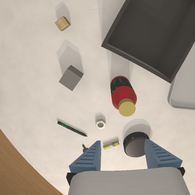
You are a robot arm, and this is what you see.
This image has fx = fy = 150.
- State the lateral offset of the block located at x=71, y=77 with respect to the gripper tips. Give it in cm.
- It's 10.1 centimetres to the left.
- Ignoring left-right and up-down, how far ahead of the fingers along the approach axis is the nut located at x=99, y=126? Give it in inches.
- Roughly 9.2 inches ahead of the tips.
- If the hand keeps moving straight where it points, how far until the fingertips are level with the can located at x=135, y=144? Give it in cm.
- 21.1 centimetres more.
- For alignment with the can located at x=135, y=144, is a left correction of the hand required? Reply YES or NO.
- NO
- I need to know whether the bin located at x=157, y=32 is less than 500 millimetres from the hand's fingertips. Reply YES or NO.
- YES
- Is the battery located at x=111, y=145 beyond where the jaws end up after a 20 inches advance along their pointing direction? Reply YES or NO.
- NO
